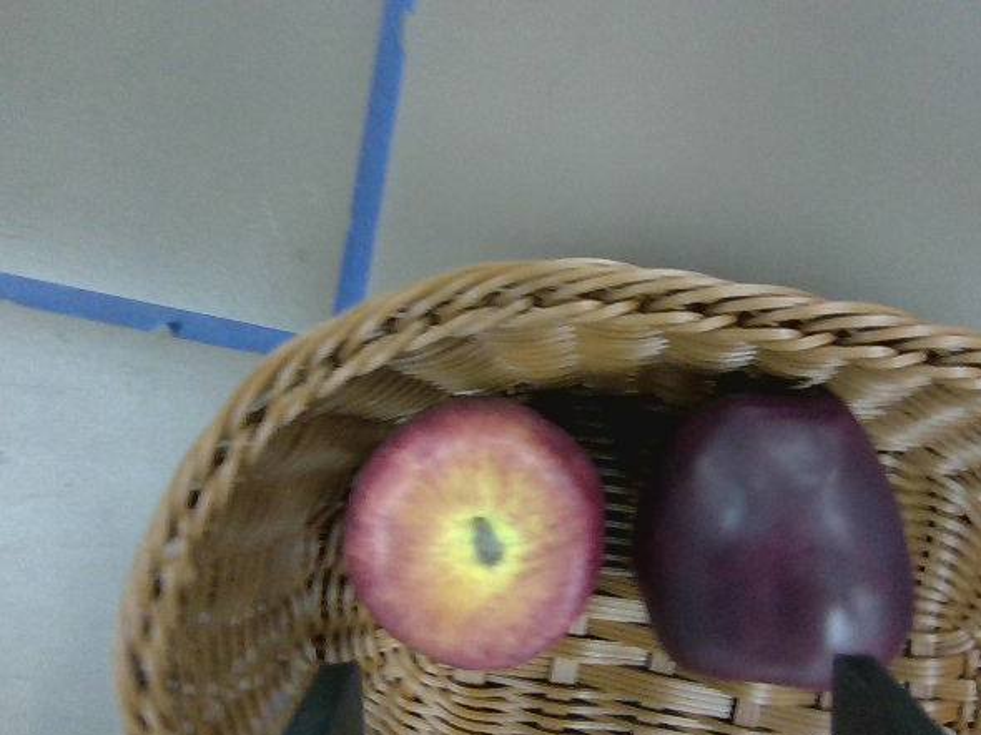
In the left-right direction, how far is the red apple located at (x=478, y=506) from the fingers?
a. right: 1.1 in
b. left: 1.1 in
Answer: b.
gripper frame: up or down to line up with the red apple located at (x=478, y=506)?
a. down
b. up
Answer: b.
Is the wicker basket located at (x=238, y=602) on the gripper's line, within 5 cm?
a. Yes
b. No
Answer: b.
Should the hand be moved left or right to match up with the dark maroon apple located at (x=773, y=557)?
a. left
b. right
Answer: b.
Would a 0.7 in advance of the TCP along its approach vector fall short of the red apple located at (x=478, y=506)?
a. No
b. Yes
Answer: b.
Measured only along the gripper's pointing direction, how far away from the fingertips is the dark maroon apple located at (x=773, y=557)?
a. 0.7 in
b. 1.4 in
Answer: b.
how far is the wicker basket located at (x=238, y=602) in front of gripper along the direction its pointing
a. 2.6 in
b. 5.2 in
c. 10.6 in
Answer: a.
